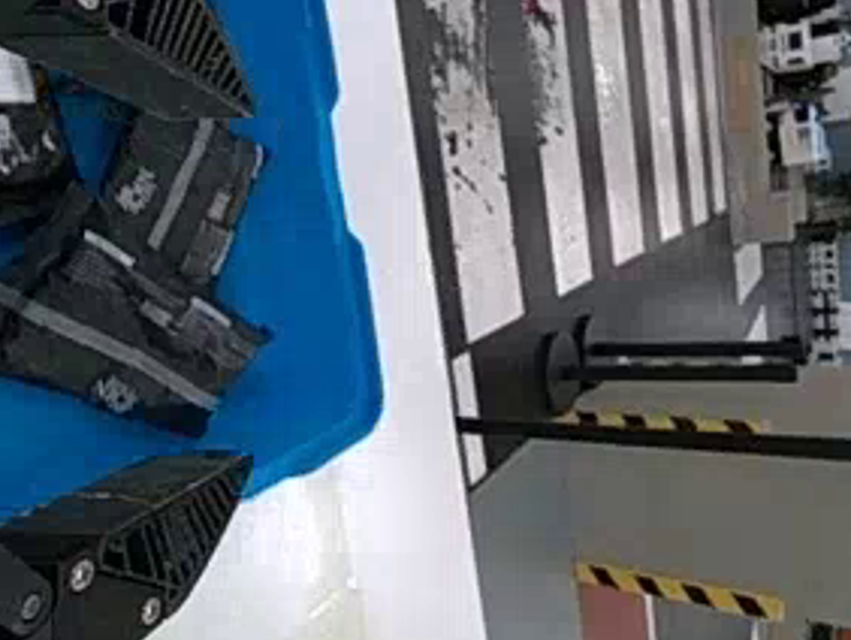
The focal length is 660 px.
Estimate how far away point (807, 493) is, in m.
2.207
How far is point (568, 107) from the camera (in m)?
2.905
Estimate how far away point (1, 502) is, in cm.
28.9
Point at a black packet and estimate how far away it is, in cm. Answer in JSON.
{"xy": [98, 327], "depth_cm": 29.6}
